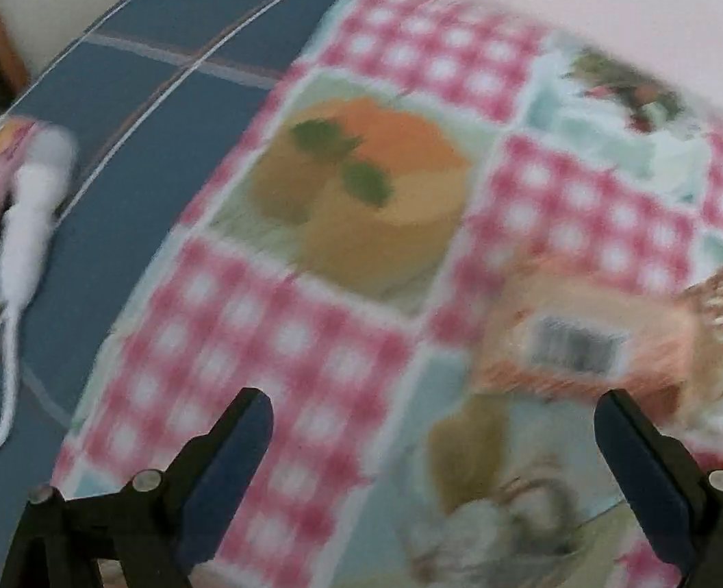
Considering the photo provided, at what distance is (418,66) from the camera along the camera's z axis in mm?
193

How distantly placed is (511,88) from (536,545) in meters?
0.207

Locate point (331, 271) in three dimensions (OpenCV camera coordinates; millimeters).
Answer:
(-12, -9, 168)

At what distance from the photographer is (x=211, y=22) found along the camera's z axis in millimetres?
245

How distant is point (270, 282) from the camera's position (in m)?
0.168

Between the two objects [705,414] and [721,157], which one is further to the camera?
[721,157]

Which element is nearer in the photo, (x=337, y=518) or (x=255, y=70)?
(x=337, y=518)

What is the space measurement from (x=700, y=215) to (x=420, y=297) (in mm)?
155

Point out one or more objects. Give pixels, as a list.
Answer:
- white cable [22, 231]
- orange snack packet [576, 340]

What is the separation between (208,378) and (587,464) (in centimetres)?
14.9

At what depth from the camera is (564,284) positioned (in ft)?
0.463

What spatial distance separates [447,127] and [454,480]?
0.506 feet

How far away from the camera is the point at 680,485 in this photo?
0.187ft

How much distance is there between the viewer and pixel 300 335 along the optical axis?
0.522ft

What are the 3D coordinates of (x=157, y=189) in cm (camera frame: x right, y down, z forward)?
(-10.4, -5.0, 18.9)

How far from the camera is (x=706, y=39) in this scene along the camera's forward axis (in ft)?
0.534

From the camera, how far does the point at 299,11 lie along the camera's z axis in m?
0.241

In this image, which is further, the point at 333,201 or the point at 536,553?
the point at 333,201
